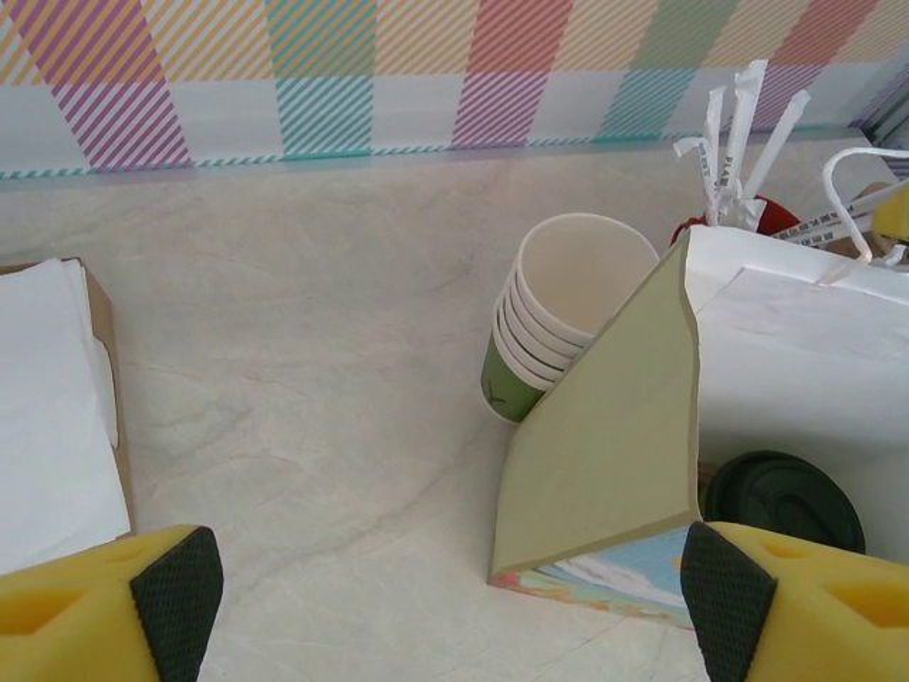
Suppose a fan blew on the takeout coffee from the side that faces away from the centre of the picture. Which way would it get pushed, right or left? left
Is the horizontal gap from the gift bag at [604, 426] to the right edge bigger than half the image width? no
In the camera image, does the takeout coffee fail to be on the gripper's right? no
